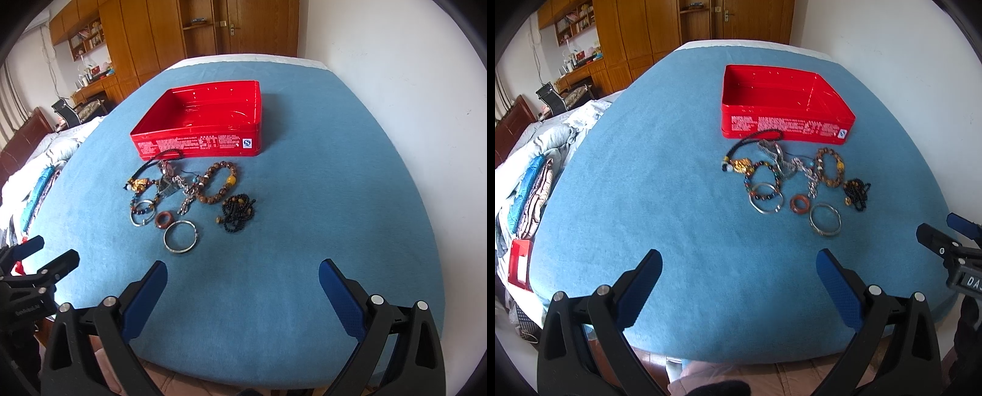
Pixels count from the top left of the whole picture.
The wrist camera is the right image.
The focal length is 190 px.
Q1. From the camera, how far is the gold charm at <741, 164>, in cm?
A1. Looks like 27.7 centimetres.

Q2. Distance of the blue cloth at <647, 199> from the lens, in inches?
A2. About 9.6 inches.

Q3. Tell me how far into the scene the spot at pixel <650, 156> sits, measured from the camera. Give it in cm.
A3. The depth is 29.0 centimetres.

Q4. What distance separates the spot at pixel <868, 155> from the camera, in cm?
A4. Roughly 31.6 centimetres from the viewpoint.

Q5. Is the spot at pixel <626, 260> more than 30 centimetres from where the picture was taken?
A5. no

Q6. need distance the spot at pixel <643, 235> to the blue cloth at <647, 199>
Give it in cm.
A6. approx 5.7 centimetres

